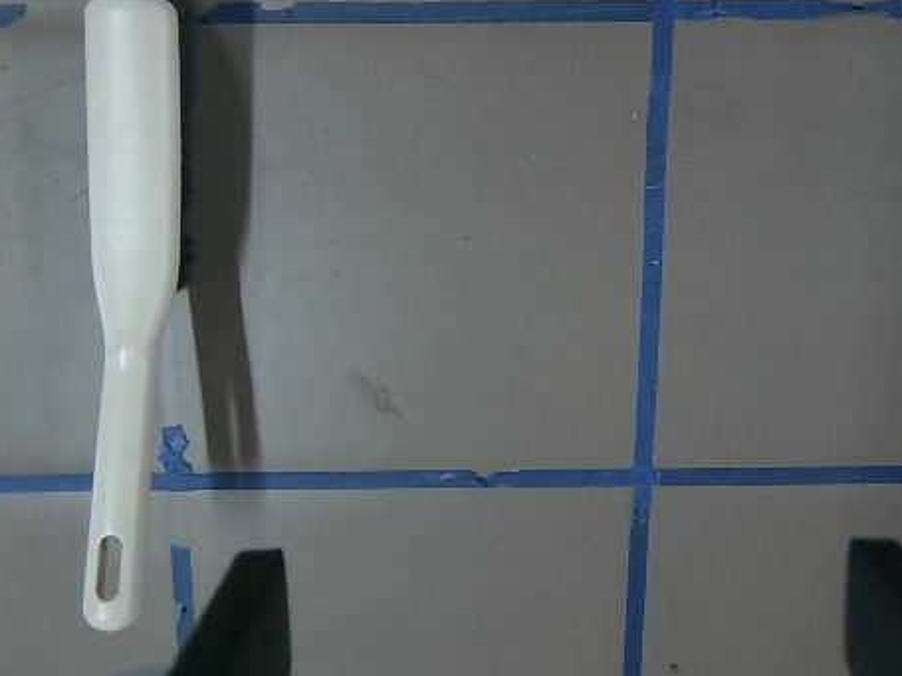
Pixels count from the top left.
(1) to get to the brush handle at 133,26, which way does the gripper go and how far on each axis
[cm] Use a full sentence.
Solution: For the jaws to reach the brush handle at 133,26, they need to travel 16.3 cm to the left, 11.9 cm up and 24.1 cm forward.
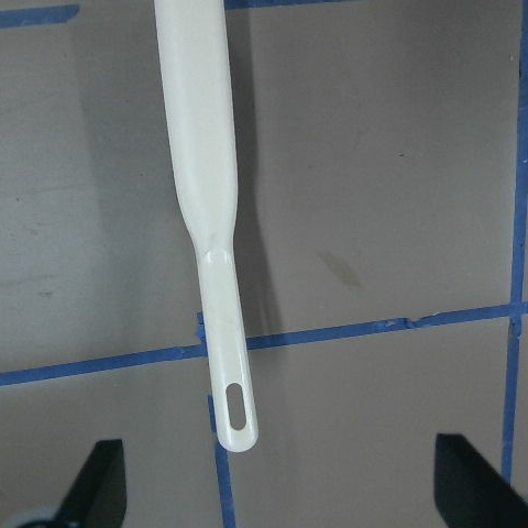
(2) to get to the brush handle at 193,41, which way does the gripper go and how far on each axis
[cm] Use a full sentence.
Solution: For the jaws to reach the brush handle at 193,41, they need to travel 3.7 cm to the left, 16.6 cm up and 14.2 cm forward.
